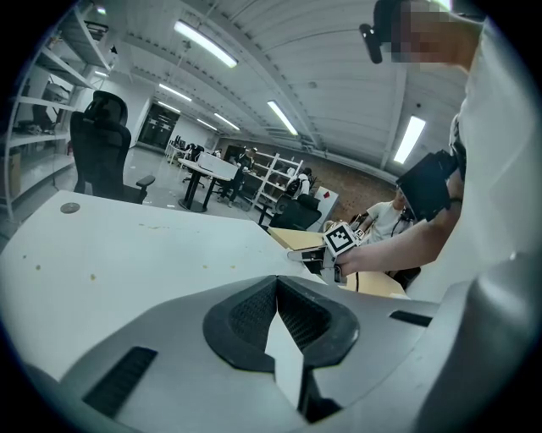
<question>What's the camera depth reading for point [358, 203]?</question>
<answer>Around 3.07 m</answer>
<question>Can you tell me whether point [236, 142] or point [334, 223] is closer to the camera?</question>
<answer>Point [334, 223]</answer>
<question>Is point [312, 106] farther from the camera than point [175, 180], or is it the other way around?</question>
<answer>Point [175, 180]</answer>
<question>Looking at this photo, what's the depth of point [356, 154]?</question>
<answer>Around 3.04 m</answer>
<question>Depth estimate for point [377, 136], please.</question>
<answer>Around 1.93 m</answer>
